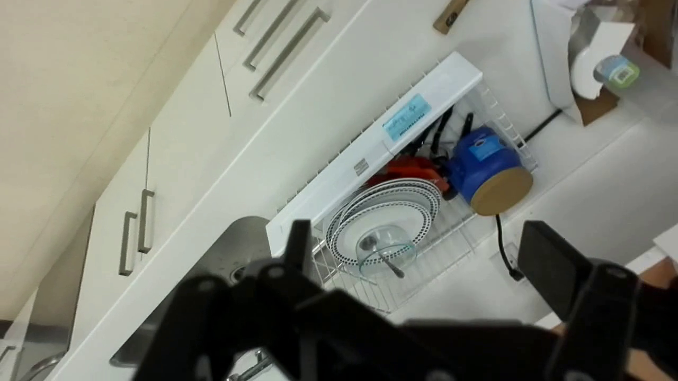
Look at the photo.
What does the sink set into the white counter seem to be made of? The sink seems to be made of metal.
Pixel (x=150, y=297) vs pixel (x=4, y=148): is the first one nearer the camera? Yes
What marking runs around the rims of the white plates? The plates have a dark, checked-looking pattern around their rims.
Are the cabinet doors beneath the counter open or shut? They are shut.
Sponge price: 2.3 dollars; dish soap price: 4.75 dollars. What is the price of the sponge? The sponge costs 2.3 dollars.
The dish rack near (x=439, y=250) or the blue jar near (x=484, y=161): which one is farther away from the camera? dish rack
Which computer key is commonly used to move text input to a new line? The Enter key
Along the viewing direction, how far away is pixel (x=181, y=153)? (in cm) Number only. 106.7
